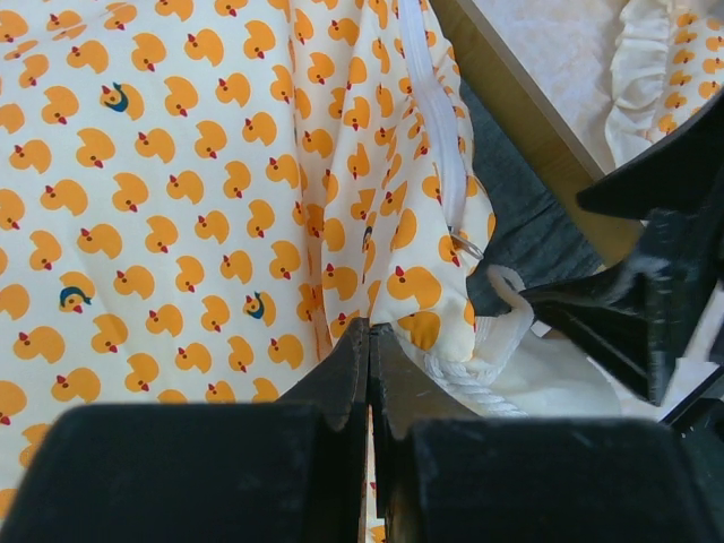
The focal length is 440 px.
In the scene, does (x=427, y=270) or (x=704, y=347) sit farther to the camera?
(x=704, y=347)

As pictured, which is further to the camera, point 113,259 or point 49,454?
point 113,259

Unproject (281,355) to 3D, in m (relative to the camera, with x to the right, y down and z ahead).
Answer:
(-0.041, 0.039, 0.208)

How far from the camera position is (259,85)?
20.1 cm

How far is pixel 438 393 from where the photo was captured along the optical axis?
0.273 ft

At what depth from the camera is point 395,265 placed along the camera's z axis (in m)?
0.137

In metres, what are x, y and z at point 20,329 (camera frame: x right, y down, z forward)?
(-0.138, 0.023, 0.173)

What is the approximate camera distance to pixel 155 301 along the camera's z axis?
19.9 cm

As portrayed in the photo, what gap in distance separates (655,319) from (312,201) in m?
0.151

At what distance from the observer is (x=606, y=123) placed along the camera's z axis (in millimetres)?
377

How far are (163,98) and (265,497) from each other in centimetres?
20.3

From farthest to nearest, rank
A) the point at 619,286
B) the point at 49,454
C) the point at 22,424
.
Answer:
the point at 22,424, the point at 619,286, the point at 49,454

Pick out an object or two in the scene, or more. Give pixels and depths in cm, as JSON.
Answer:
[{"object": "bedspread", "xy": [170, 192], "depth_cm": 19.9}]

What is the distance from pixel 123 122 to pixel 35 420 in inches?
4.97

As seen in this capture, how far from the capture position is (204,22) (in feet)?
0.638

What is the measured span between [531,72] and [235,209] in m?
0.321

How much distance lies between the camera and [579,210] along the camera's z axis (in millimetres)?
285

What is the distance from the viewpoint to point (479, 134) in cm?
28.8
